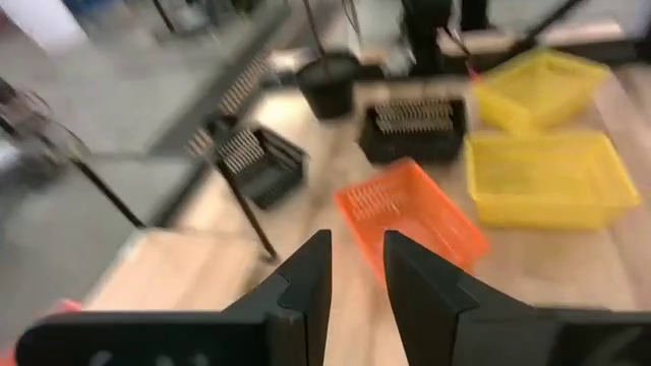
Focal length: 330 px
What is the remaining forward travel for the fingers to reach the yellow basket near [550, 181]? 30.2 centimetres
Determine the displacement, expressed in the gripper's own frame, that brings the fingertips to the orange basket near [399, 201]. 8.3 centimetres right, 11.5 centimetres down, 31.2 centimetres forward
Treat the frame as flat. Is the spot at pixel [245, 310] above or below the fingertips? below
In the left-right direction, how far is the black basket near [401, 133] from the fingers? 9.4 centimetres right
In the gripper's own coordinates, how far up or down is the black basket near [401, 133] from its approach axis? 3.6 centimetres down
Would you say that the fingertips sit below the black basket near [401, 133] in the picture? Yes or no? yes
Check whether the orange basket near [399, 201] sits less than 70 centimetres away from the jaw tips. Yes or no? yes
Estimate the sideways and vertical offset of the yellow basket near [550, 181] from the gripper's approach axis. 27.5 centimetres right, 8.2 centimetres down
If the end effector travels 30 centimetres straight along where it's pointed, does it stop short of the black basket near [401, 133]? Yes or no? yes
